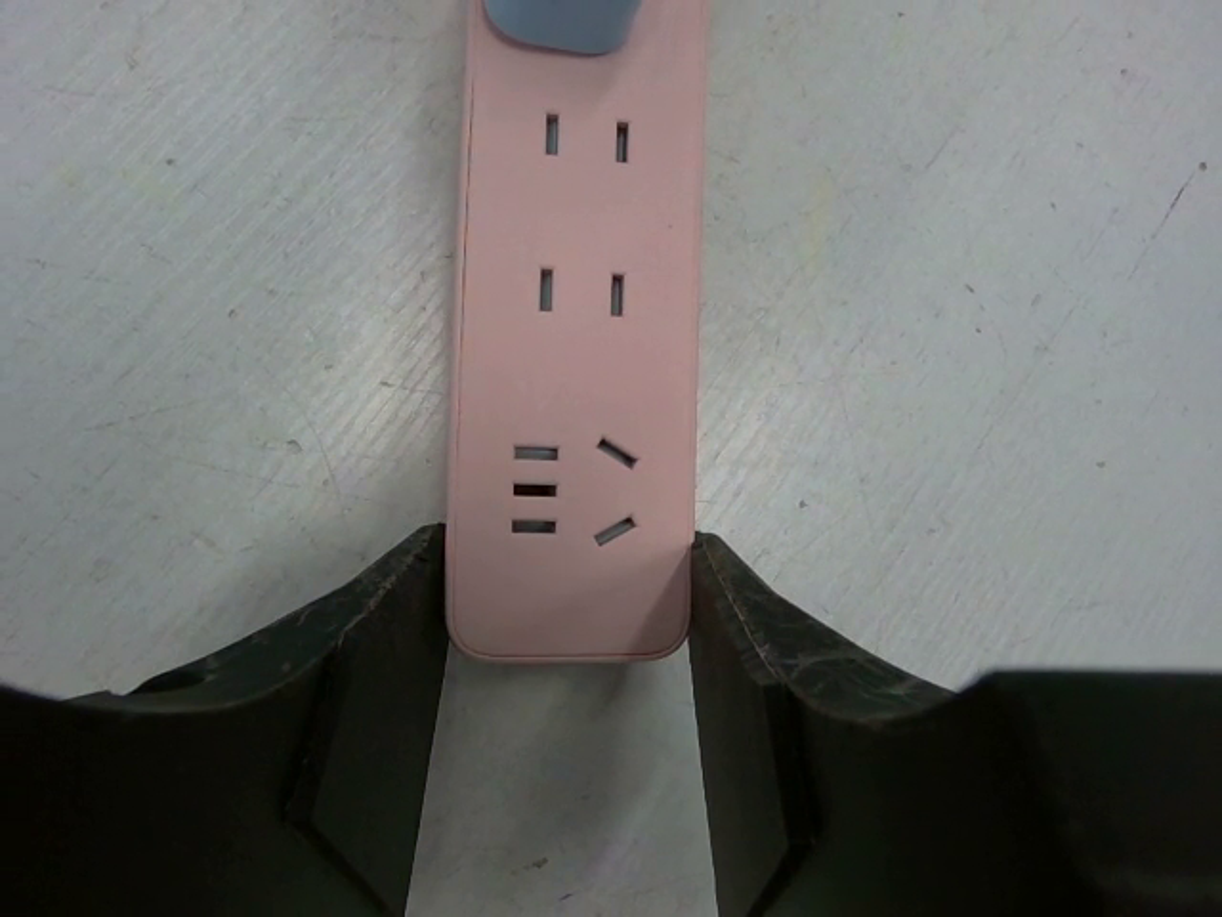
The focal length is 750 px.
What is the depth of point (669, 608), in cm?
13.4
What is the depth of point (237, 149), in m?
0.146
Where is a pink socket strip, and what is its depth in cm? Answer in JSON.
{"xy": [583, 148], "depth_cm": 13.3}
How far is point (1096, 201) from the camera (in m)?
0.195
